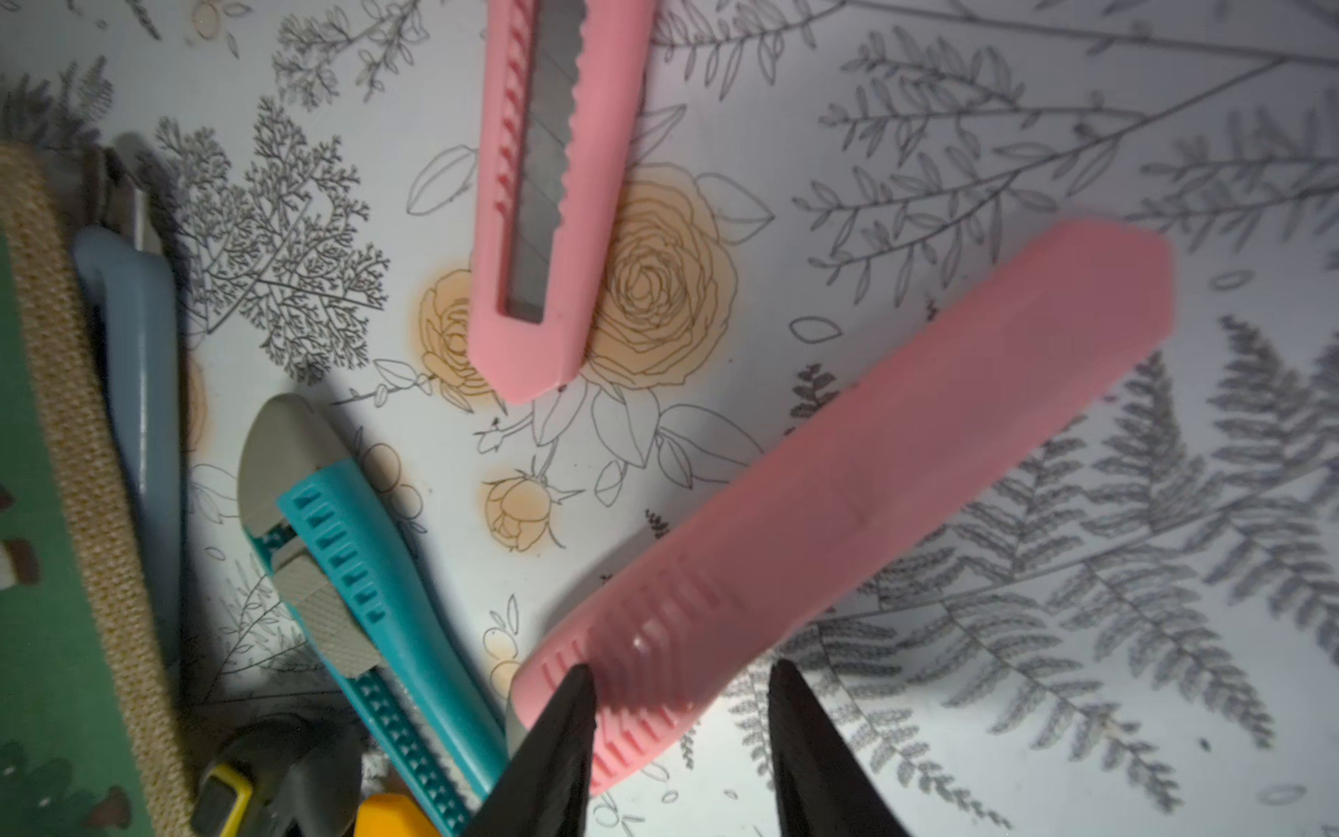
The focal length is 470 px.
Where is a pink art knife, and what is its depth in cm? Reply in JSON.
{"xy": [870, 492], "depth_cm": 7.9}
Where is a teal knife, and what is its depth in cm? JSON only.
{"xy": [363, 579], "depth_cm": 11.2}
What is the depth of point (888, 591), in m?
0.10
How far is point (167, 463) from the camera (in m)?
0.13
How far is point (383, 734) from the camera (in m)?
0.12
